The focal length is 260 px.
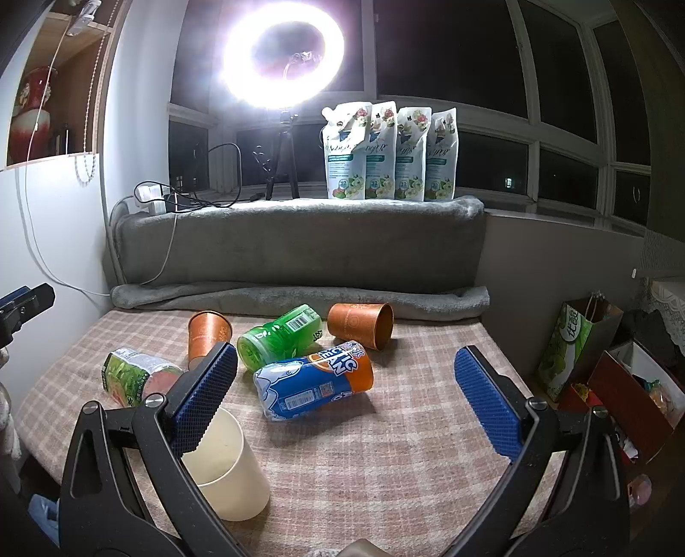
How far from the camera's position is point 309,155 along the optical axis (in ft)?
3.843

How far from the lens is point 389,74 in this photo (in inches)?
38.00

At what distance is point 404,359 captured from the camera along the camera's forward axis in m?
0.358

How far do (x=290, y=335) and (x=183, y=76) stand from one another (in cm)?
111.7

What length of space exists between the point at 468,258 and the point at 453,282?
5.5 cm

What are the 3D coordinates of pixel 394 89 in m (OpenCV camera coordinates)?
(0.234, -0.834, 0.992)

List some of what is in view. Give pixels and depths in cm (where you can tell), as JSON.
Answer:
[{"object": "ring light", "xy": [281, 51]}, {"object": "grey cushion", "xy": [299, 244], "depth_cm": 46.9}, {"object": "blue-orange can", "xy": [312, 381], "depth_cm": 25.1}, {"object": "cream cup", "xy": [223, 467]}, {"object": "green bottle", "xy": [280, 336], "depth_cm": 32.5}, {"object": "checked cloth", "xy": [385, 450], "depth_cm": 21.8}]

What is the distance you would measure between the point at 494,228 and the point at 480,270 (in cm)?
8.6

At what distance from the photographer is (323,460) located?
20.7 centimetres

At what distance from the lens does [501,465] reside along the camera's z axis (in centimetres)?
17.3

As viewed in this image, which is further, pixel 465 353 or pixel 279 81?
pixel 279 81

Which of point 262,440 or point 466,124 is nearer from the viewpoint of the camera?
point 262,440

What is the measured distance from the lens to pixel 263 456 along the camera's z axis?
207mm

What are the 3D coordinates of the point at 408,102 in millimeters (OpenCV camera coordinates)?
(296, -774, 1008)

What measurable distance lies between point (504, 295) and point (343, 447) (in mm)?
451

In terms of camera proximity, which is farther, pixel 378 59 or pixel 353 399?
pixel 378 59

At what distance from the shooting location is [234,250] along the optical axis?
0.479 metres

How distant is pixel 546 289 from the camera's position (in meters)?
0.474
